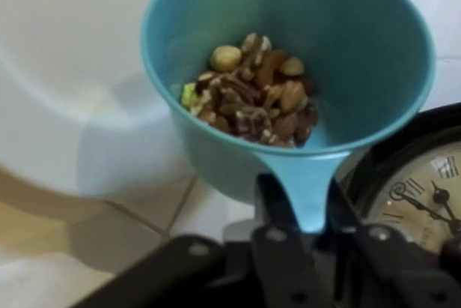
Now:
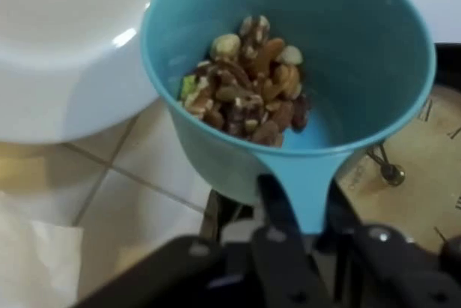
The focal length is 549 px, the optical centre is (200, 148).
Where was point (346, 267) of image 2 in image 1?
on the gripper
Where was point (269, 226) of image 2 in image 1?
on the gripper
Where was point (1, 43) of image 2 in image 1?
[67, 102]
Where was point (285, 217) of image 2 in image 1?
on the gripper
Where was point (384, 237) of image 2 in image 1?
on the gripper
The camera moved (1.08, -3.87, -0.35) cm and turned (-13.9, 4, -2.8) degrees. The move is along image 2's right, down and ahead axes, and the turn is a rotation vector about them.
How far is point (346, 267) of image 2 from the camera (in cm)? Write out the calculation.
Match in image 1: it moves with the camera, so can't triangulate
Depth by eye ≈ 13.4 cm
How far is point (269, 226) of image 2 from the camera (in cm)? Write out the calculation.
Match in image 1: it moves with the camera, so can't triangulate
Depth by eye ≈ 13.2 cm
